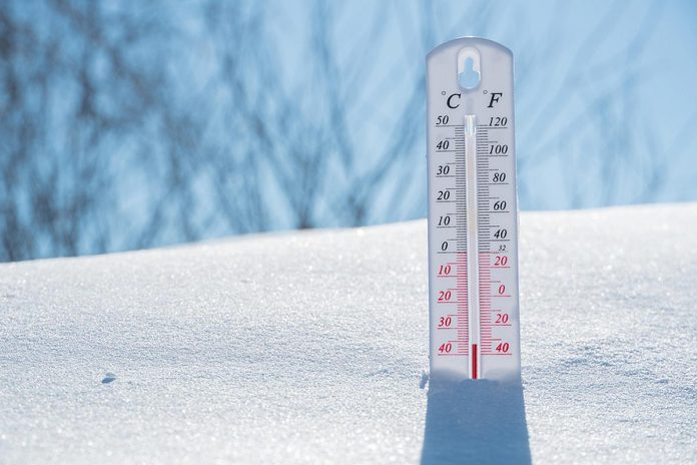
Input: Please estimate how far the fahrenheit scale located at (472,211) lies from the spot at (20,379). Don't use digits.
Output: twenty-four centimetres
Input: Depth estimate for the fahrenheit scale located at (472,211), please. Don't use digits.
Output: sixty-one centimetres
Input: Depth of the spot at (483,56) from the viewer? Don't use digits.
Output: sixty-two centimetres
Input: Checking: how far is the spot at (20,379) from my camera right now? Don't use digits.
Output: sixty-one centimetres
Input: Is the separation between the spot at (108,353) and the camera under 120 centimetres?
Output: yep
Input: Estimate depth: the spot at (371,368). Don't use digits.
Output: sixty-three centimetres
